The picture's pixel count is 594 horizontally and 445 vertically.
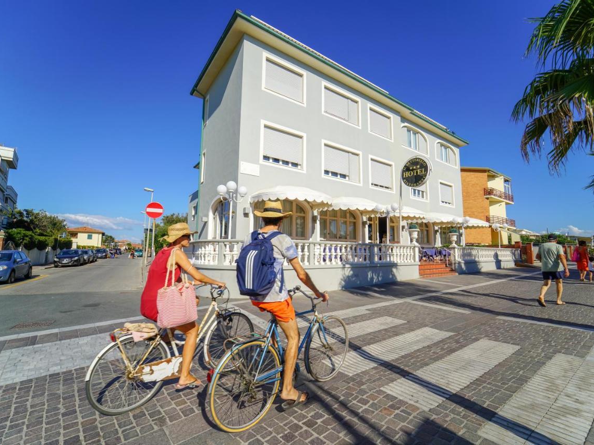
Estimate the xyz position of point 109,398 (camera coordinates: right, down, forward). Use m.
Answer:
(-1.83, 1.73, 2.78)

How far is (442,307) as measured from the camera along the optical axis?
7.15 meters

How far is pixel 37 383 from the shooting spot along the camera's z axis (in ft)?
11.0

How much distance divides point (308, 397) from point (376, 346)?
1857mm

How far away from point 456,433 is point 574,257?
20596 mm

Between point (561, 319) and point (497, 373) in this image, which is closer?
point (497, 373)

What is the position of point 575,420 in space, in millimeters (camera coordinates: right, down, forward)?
(2508, 1783, 2396)

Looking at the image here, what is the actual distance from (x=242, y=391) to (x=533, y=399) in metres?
2.95

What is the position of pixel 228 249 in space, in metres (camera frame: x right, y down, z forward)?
(-2.22, 0.87, 9.07)

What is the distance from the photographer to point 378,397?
2868 mm

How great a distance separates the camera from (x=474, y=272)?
1658 cm

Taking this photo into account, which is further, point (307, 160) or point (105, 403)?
point (307, 160)

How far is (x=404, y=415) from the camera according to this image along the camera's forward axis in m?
2.56

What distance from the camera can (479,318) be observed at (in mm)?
6049

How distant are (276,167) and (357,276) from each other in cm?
581

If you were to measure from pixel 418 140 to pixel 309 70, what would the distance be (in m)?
10.5

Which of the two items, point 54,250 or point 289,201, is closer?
point 289,201

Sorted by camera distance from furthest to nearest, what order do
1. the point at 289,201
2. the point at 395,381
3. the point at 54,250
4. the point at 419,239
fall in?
the point at 54,250 > the point at 419,239 > the point at 289,201 > the point at 395,381

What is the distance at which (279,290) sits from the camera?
8.70 ft

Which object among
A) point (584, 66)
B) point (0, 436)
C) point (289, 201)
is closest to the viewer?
point (0, 436)

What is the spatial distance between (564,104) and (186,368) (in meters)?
7.28

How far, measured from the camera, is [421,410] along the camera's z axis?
262 cm

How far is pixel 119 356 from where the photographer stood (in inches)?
103
